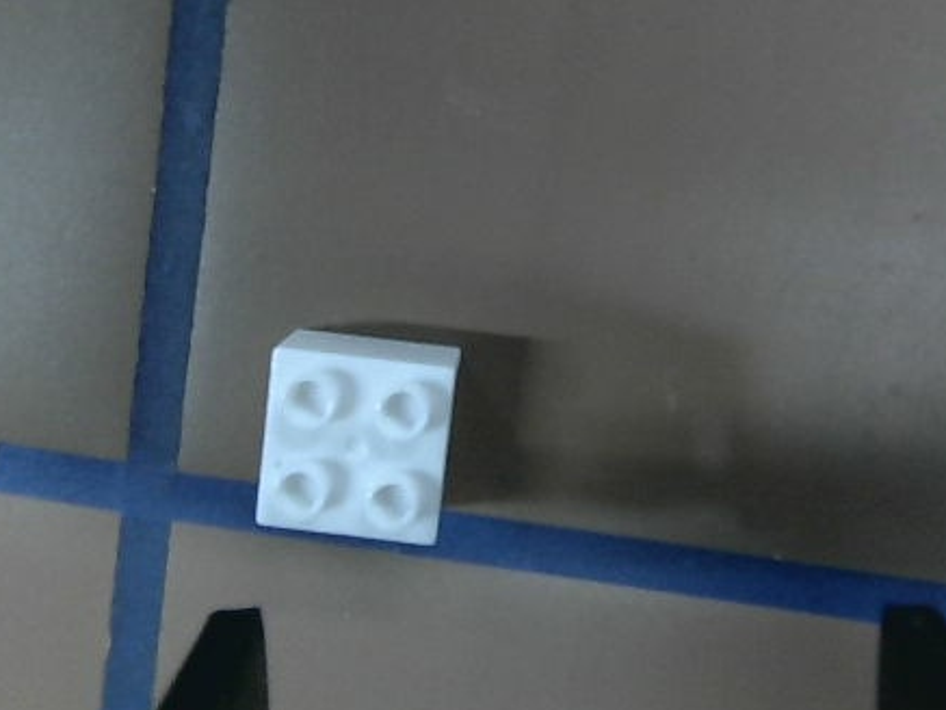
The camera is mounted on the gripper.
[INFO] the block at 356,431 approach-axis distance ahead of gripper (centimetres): 1.9
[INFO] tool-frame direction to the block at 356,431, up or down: up
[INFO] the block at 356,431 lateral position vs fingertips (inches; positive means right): -1.5
